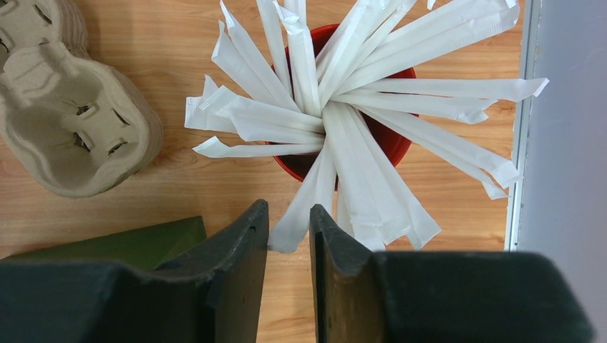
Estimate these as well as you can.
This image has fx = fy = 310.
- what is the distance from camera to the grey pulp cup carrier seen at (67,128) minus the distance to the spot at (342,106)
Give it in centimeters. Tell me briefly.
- By about 7.2cm.
